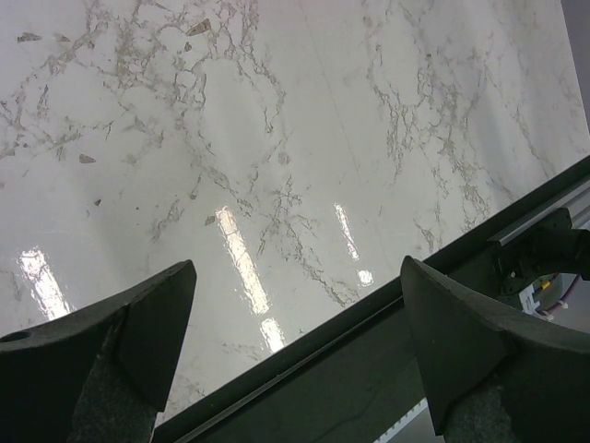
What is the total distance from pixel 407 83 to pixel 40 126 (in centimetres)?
37.2

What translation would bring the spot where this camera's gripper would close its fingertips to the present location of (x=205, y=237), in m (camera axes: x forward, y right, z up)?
(0.163, -0.081, 0.006)

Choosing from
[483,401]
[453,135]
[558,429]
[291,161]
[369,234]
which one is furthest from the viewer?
[453,135]

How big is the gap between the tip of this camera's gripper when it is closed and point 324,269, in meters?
0.223

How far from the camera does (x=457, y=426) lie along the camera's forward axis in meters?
0.096

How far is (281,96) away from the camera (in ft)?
1.146

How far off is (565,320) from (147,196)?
0.639 meters

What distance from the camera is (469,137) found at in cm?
48.0

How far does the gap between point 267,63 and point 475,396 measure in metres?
0.330

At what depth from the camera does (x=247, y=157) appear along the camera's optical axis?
13.07 inches

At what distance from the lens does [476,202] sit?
48.3 centimetres

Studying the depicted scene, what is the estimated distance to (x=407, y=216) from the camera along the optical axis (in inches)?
16.67

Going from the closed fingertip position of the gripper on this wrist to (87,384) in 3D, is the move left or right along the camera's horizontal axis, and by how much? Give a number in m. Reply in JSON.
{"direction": "left", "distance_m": 0.042}

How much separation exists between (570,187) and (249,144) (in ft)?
1.874

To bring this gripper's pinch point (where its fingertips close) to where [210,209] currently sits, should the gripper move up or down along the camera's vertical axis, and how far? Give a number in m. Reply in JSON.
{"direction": "up", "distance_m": 0.030}

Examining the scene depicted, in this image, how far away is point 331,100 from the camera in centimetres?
37.7

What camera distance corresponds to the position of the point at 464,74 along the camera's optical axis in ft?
1.568

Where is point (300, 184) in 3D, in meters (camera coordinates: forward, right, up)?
(0.358, 0.001, 0.038)

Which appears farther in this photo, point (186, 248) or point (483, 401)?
point (186, 248)

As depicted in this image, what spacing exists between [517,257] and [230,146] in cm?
42.5

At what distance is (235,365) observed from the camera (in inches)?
12.68

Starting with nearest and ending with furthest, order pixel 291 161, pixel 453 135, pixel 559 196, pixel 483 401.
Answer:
pixel 483 401, pixel 291 161, pixel 453 135, pixel 559 196

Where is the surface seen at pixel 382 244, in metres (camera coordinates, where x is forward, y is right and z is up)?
(0.405, 0.091, -0.024)

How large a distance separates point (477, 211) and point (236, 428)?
1.283 ft

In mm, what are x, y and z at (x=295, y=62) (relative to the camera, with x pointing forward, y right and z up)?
(357, -5, 159)

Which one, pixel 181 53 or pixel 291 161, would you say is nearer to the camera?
pixel 181 53
